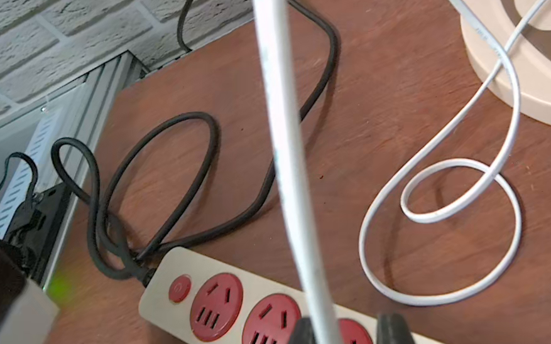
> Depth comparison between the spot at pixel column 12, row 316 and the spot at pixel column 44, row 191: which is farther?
the spot at pixel column 44, row 191
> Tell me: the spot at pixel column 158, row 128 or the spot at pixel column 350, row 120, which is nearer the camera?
the spot at pixel column 350, row 120
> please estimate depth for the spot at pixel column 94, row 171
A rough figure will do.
0.48 m
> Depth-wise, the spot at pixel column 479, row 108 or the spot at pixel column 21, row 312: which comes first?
the spot at pixel column 21, row 312
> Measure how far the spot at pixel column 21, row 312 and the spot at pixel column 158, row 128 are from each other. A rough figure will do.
0.27 m
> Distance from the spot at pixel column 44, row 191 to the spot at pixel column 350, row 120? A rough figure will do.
0.38 m
